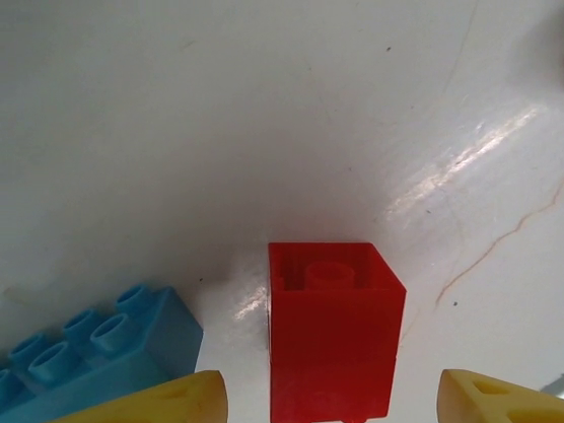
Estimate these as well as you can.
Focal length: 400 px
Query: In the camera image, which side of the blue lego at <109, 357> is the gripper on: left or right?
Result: right
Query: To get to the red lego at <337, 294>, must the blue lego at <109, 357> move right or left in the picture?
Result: right
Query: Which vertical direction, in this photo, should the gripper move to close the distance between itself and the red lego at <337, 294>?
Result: up
